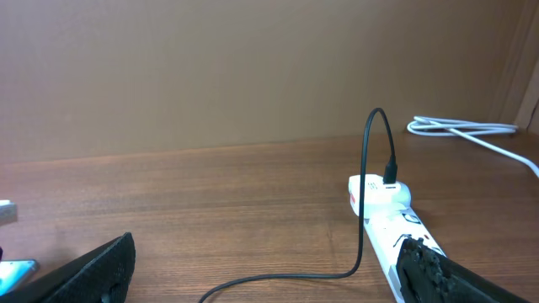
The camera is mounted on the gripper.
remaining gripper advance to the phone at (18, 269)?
15.6cm
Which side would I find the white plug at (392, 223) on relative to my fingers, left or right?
right
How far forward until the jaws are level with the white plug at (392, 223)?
19.0cm
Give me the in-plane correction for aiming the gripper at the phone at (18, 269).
left 29.1cm / down 18.6cm
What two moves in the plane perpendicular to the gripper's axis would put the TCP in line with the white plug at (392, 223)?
right 14.9cm / down 14.3cm
